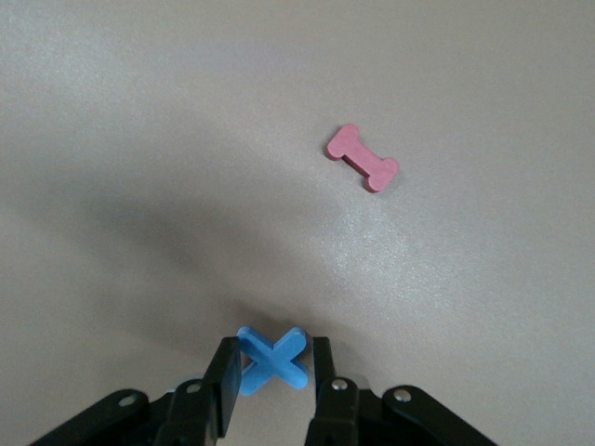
Question: 28 cm: is point (66, 417) farther than that from the camera? (yes/no)
Answer: No

Question: distance point (218, 71) and point (305, 249)
Use cm. Leave out the unit.
Answer: 9.0

Question: Depth to point (305, 249), please. Use cm. Leave out the unit.
Answer: 16.5

